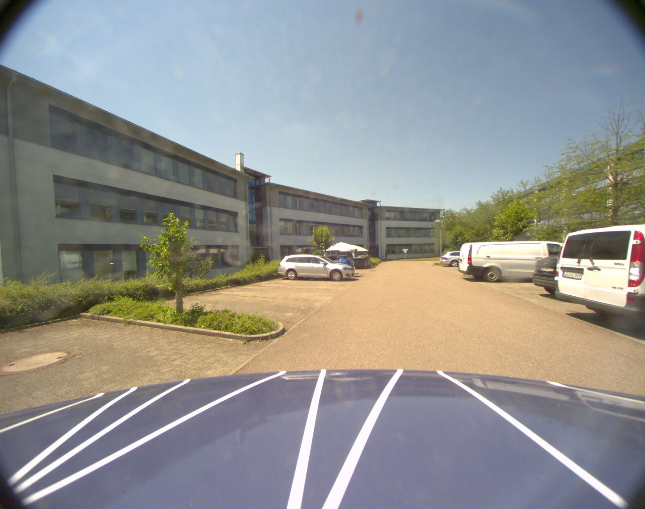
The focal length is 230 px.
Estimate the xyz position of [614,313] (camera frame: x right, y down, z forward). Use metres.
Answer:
(4.88, 0.95, 3.81)

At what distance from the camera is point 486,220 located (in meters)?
32.9

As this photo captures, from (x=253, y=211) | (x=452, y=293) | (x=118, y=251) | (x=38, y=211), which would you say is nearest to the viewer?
(x=452, y=293)

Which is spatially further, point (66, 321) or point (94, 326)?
point (66, 321)

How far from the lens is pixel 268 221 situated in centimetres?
2567

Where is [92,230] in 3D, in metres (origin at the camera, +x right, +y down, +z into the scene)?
(-12.01, -1.39, 11.75)

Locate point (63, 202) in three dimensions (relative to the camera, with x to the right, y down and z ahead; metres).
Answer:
(-12.56, -2.63, 10.94)

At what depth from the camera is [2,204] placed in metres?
9.14

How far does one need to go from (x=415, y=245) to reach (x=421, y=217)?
5.77 m

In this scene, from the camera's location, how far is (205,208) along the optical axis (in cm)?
1840

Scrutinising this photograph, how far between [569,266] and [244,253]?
874 inches

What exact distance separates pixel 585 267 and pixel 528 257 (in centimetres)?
676

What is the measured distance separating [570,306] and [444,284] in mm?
6430

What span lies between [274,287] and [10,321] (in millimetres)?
7574

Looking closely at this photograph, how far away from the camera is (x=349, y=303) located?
7.59m

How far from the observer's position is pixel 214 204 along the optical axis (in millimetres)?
19140

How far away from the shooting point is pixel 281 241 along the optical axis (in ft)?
88.5

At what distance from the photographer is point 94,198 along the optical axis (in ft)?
39.6

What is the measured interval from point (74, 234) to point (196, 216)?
749cm

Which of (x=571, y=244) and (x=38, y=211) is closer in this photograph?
(x=571, y=244)

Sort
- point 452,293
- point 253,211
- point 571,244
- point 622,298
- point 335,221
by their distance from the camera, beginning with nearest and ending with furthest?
point 622,298
point 571,244
point 452,293
point 253,211
point 335,221

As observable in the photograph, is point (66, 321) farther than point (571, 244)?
Yes

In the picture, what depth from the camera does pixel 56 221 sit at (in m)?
10.6
